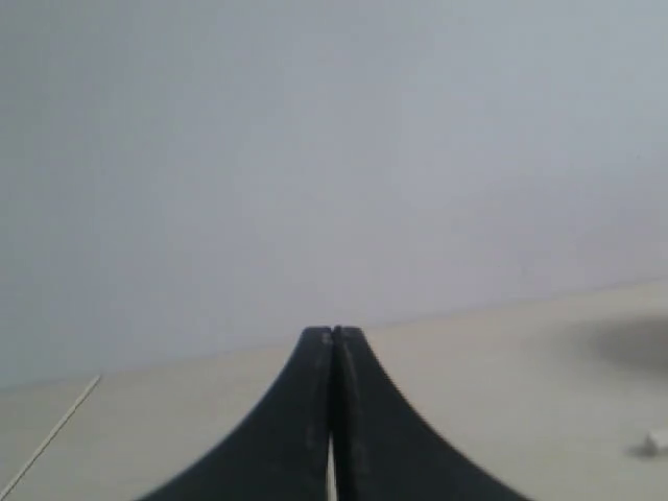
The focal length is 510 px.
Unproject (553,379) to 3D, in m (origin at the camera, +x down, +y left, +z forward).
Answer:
(0.155, -0.226, 0.527)

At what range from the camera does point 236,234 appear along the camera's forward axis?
2.157 feet

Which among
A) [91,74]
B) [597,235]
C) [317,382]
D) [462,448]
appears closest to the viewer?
[317,382]

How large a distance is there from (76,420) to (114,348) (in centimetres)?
10.6

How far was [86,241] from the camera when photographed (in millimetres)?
656

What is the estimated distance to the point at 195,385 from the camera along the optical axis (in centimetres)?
64.7

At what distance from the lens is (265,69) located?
59.5 centimetres

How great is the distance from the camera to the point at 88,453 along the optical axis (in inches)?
21.61

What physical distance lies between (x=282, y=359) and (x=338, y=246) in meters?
0.164

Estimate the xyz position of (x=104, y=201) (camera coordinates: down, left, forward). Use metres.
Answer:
(-0.031, 0.282, 0.641)

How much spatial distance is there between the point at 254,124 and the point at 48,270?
12.96 inches

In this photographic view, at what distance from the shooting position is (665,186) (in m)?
0.648

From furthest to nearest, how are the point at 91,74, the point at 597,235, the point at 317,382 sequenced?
the point at 597,235 → the point at 91,74 → the point at 317,382

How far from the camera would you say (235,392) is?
2.006 ft

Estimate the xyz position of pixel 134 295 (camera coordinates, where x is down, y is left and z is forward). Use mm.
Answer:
(90, 260, 680)

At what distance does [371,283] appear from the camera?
2.236 ft

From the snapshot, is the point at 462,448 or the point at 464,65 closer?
the point at 462,448

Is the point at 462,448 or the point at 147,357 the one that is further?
the point at 147,357

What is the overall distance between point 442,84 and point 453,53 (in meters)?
0.035

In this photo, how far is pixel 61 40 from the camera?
579mm

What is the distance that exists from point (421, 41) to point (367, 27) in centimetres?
6.3

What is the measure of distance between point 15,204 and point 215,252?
24.9 cm

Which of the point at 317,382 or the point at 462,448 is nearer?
the point at 317,382
